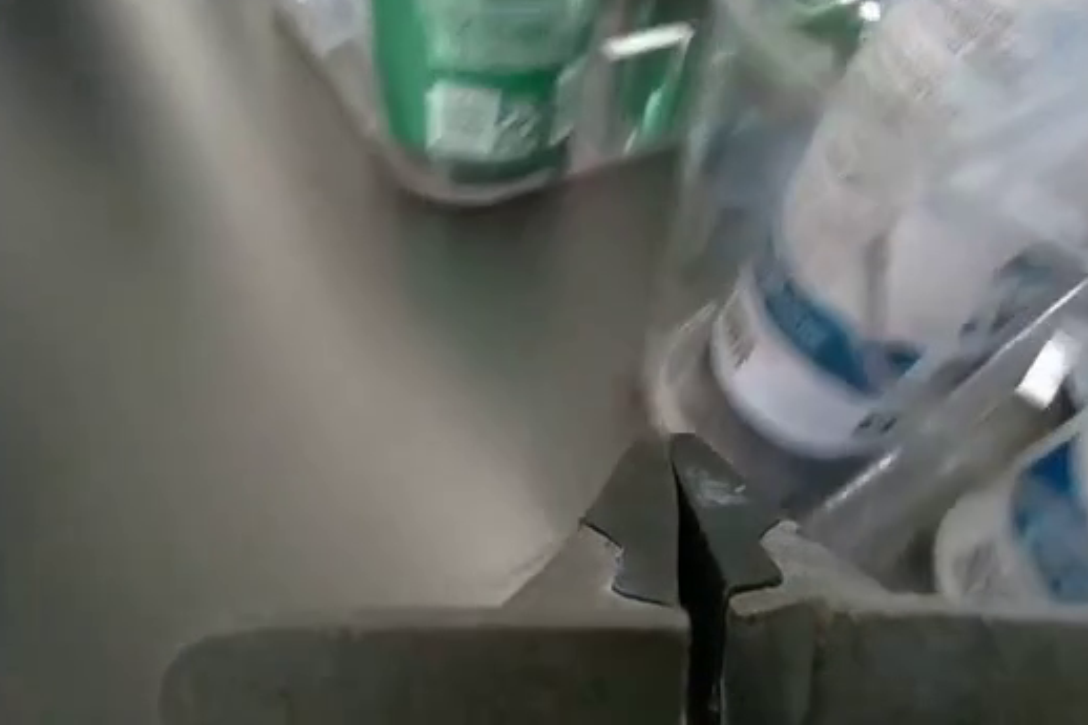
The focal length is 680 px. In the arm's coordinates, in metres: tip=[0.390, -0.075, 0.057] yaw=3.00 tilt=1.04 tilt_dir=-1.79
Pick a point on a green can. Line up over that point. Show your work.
Green can: pixel (473, 55)
Going straight down, the gripper lands at: (598, 590)
Gap right in the picture ~ -0.040 m
Gap up in the picture ~ 0.116 m
Picture right, in the arm's axes = (cos(yaw), sin(yaw)) = (cos(3.00), sin(3.00)) = (-0.990, 0.141)
Picture up, in the arm's axes = (-sin(yaw), cos(yaw)) = (-0.141, -0.990)
Move = gap right * picture right + gap up * picture up = -0.040 * (-0.990, 0.141) + 0.116 * (-0.141, -0.990) = (0.023, -0.120) m
New position = tip + move = (0.390, -0.075) + (0.023, -0.120) = (0.413, -0.195) m
Distance to move = sqrt(0.023**2 + (-0.120)**2) = 0.122 m
Lined up to begin with (within 0.02 m)? 0.122 >= 0.02, so no
